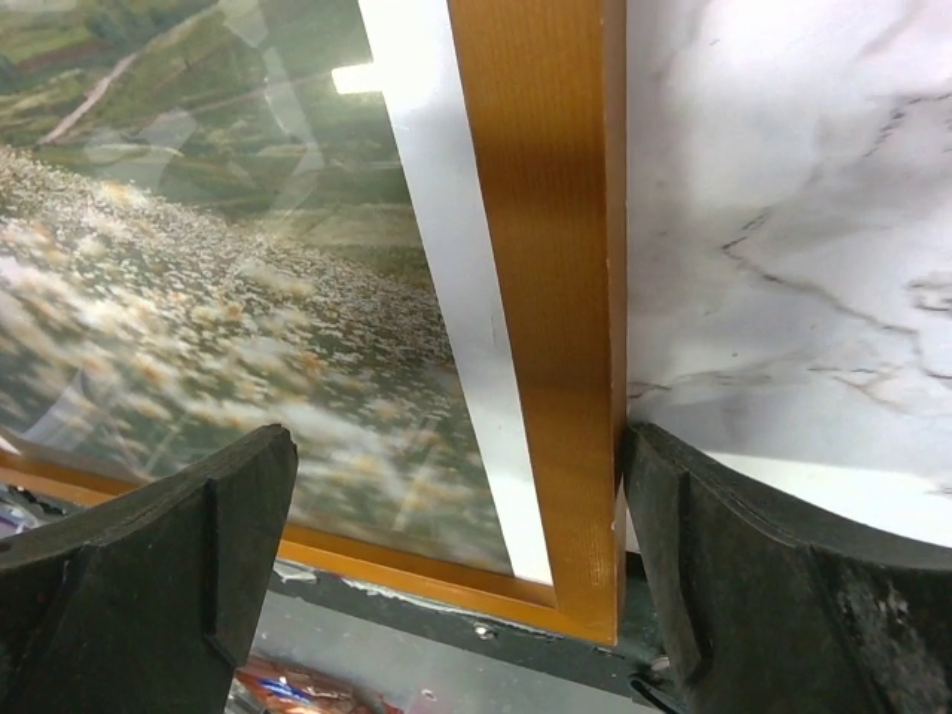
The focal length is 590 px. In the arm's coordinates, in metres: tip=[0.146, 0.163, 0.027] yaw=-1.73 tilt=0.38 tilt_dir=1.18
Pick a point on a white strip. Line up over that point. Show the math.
White strip: at (408, 30)
Spot straight below the gripper: (475, 399)
Error right in the image ≈ -0.010 m
Error up in the image ≈ 0.090 m
Image right, in the arm's axes = (cos(yaw), sin(yaw)) = (cos(-1.73), sin(-1.73)) = (-0.159, -0.987)
Image up, in the arm's axes = (-sin(yaw), cos(yaw)) = (0.987, -0.159)
Move = error right · image right + error up · image up = -0.010 · (-0.159, -0.987) + 0.090 · (0.987, -0.159) = (0.090, -0.004) m
Goal = tip + move = (0.146, 0.163) + (0.090, -0.004) = (0.236, 0.159) m
Distance to move = √(0.090² + (-0.004)²) = 0.090 m
Lined up already (within 0.02 m)? 0.090 ≥ 0.02, so no
